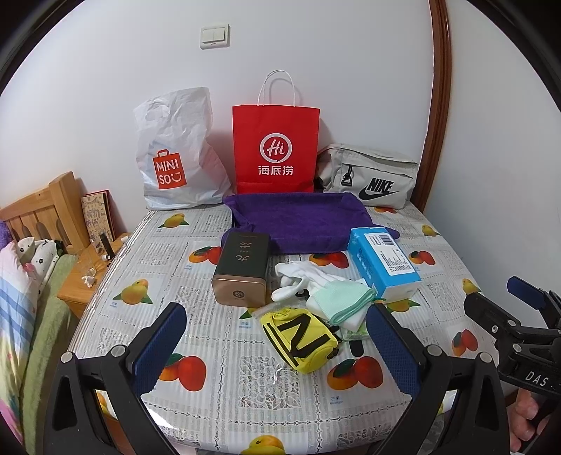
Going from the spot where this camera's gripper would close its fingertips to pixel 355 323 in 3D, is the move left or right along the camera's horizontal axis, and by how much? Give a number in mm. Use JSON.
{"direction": "right", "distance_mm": 100}

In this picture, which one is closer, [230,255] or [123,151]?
[230,255]

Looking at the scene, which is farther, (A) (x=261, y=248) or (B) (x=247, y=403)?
(A) (x=261, y=248)

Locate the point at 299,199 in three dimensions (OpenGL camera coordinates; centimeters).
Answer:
(6.4, 12.2, -59.2)

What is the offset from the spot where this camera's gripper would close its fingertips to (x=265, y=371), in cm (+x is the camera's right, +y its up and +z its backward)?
(-1.5, -13.9, -12.2)

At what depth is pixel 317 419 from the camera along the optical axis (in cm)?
19.6

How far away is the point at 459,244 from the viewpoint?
57.2 cm

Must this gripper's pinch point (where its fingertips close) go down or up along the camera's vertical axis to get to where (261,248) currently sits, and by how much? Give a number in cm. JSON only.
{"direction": "up", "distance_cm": 2.6}

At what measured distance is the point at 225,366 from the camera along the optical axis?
0.254 metres

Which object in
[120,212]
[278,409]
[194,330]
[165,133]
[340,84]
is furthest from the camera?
[120,212]

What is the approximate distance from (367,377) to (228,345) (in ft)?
0.675

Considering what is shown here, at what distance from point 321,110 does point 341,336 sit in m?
0.639

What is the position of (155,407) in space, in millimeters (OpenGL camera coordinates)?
(-159, -216, -185)

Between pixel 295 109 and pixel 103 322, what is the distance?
0.632 meters

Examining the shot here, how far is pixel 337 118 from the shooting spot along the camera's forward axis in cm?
60.1

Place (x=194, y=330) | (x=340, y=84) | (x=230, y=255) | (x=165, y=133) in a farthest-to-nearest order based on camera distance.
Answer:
(x=340, y=84)
(x=165, y=133)
(x=230, y=255)
(x=194, y=330)

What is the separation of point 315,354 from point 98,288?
1.402 feet

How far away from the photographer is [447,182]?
60.5 centimetres

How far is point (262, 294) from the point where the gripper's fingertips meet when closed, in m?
0.190

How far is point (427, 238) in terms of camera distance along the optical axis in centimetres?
51.9

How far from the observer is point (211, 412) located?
7.76 inches

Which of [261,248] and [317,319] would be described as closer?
[317,319]

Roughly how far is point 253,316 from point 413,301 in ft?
0.999

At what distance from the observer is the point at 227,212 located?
56.2 cm

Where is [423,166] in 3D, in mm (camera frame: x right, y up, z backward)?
(599, 315, -690)

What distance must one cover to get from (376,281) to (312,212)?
0.285 meters

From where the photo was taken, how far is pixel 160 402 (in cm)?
19.4
